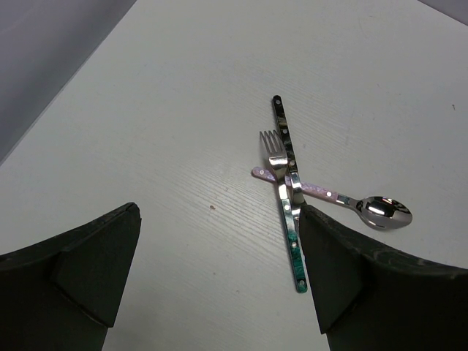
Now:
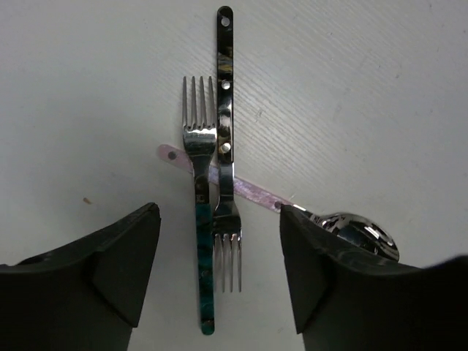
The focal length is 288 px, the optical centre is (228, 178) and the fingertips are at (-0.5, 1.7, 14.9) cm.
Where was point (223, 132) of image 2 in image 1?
[290, 156]
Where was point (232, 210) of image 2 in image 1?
[303, 200]
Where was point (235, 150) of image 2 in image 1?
[297, 165]
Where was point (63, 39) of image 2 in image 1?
[194, 120]
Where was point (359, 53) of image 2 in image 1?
[349, 109]
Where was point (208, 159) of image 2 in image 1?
[283, 171]
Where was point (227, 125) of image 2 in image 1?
[291, 151]
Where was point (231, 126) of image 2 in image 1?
[293, 152]
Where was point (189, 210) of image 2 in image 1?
[277, 204]
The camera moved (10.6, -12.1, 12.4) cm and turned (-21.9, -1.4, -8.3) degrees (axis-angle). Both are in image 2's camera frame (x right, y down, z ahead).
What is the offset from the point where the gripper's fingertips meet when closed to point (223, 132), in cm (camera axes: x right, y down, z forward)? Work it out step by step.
In image 1: (290, 156)
Lens distortion: small
With the camera's turn undone = (290, 156) rotated by (21.9, 1.4, 8.3) degrees = (316, 47)
Disparity in x = 316 - 223 = 93 px
Pixels from centre = 316 - 228 = 88 px
Depth = (focal length * move right - pixels from centre * move ahead) / disparity = (288 * 10.6 - 88 * 12.4) / 93 = (3052.8 - 1091.2) / 93 = 1961.6 / 93 = 21.1 cm
Right of the camera = (x - centre x) * depth / focal length = (223 - 228) * 21.1 / 288 = -0.4 cm
Down from the camera = (y - centre y) * depth / focal length = (132 - 178) * 21.1 / 288 = -3.4 cm
From the fingertips = (right, down, depth) - fingertips = (-0.4, -3.4, 21.1) - (-0.5, 1.7, 14.9) = (0.1, -5.1, 6.2) cm
Would the fingertips close on that exact spot? no
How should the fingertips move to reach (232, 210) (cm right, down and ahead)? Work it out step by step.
In image 1: (303, 200)
Lens distortion: small
With the camera's turn undone = (303, 200) rotated by (21.9, 1.4, 8.3) degrees = (318, 99)
Disparity in y = 99 - 210 = -111 px
Pixels from centre = 99 - 178 = -79 px
Depth = (focal length * move down - pixels from centre * move ahead) / disparity = (288 * (-12.1) - (-79) * 12.4) / (-111) = (-3484.8 - (-979.6)) / (-111) = -2505.2 / (-111) = 22.6 cm
Right of the camera = (x - centre x) * depth / focal length = (232 - 228) * 22.6 / 288 = 0.3 cm
Down from the camera = (y - centre y) * depth / focal length = (210 - 178) * 22.6 / 288 = 2.5 cm
From the fingertips = (right, down, depth) - fingertips = (0.3, 2.5, 22.6) - (-0.5, 1.7, 14.9) = (0.8, 0.8, 7.7) cm
Would the fingertips close on that exact spot? no
